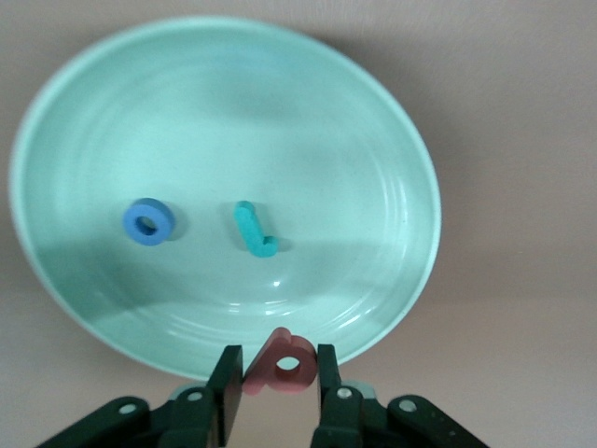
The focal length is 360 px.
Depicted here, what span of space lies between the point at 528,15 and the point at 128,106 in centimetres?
17.5

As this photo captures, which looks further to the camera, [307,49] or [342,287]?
[342,287]

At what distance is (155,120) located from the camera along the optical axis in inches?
6.40

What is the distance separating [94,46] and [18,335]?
0.197m

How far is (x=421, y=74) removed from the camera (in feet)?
0.529

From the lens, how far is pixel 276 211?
190 millimetres

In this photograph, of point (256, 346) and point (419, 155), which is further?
point (256, 346)

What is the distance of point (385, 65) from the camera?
0.159 meters

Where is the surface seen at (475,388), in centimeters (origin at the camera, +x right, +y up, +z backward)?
(13.2, -12.2, -27.3)

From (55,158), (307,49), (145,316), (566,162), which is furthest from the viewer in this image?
(145,316)

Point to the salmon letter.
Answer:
(283, 363)

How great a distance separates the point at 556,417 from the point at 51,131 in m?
0.397

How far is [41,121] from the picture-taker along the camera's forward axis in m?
0.143

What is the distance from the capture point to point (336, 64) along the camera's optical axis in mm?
135

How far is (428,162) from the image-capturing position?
0.152 m

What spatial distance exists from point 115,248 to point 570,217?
0.827 ft

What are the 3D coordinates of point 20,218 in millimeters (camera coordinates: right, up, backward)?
(-127, 4, -163)

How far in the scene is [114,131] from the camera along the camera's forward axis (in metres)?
0.162
